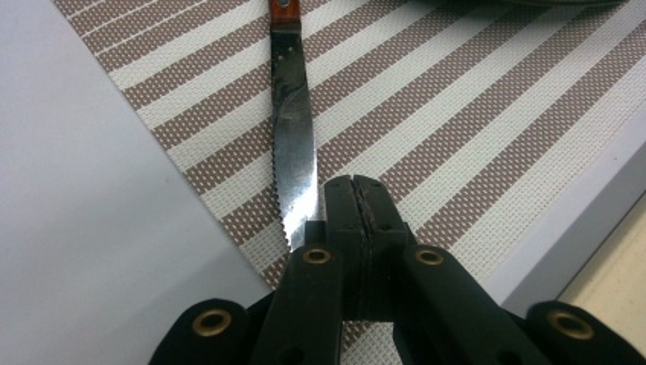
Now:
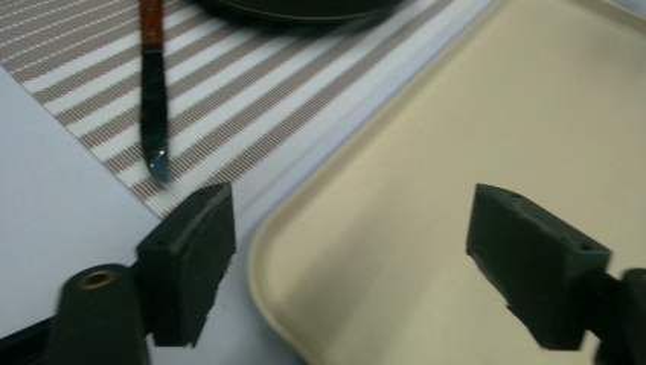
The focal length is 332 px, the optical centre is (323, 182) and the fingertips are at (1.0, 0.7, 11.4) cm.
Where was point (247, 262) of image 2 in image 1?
out of view
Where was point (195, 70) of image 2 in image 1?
[348, 66]
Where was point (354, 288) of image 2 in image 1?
out of view
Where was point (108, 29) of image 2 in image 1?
out of view
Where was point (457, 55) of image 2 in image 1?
out of view
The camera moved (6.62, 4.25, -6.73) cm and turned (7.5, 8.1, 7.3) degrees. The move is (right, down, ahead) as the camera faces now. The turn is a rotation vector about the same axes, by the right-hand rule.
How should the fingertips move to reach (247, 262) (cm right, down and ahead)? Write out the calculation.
In image 1: out of view, so can't triangulate
Estimated depth ≈ 13.7 cm
Right of the camera = (x - centre x) · depth / focal length = (247 - 323) · 13.7 / 332 = -3.1 cm
Down from the camera = (y - centre y) · depth / focal length = (262 - 182) · 13.7 / 332 = 3.3 cm
Offset = (right, down, depth) - fingertips = (-3.1, 3.3, 13.7) - (1.0, 0.7, 11.4) = (-4.1, 2.6, 2.3) cm
Between the fingers? no
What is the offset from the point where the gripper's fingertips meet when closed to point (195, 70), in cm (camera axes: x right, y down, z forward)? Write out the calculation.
In image 1: (348, 66)
Lens distortion: small
Corrected for the turn = (348, 66) rotated by (-7.5, -8.1, -7.3) degrees = (289, 113)
Shift in x = 289 - 195 = 94 px
Pixels from centre = 289 - 323 = -34 px
Depth = (focal length · move right - pixels from centre · move ahead) / shift = (332 · 6.62 - (-34) · (-6.73)) / 94 = (2197.84 - 228.82) / 94 = 1969.02 / 94 = 20.9 cm
Right of the camera = (x - centre x) · depth / focal length = (195 - 323) · 20.9 / 332 = -8.1 cm
Down from the camera = (y - centre y) · depth / focal length = (70 - 182) · 20.9 / 332 = -7.1 cm
Offset = (right, down, depth) - fingertips = (-8.1, -7.1, 20.9) - (1.0, 0.7, 11.4) = (-9.1, -7.8, 9.5) cm
Between the fingers? no
